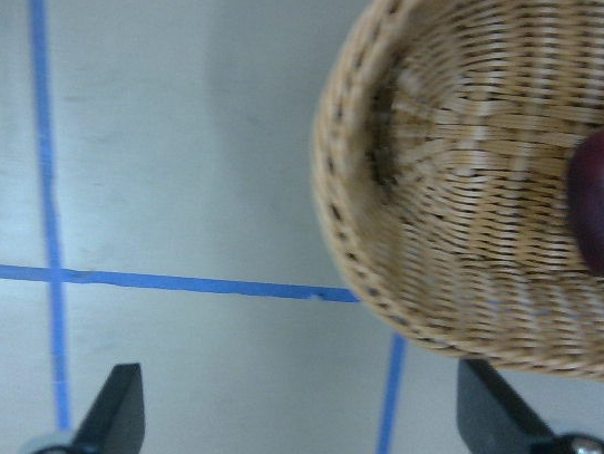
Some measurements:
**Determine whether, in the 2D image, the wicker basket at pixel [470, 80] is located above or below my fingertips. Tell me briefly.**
The wicker basket at pixel [470, 80] appears above the fingertips in the 2D image.

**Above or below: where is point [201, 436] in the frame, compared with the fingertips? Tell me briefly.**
Point [201, 436] appears below the fingertips in the frame.

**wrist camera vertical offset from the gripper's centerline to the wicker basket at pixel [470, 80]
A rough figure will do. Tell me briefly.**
Roughly 0.10 meters up.

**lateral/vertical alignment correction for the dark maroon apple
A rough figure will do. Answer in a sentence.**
I'd say 0.16 meters right and 0.05 meters up.

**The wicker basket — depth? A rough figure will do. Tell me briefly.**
About 0.31 meters.

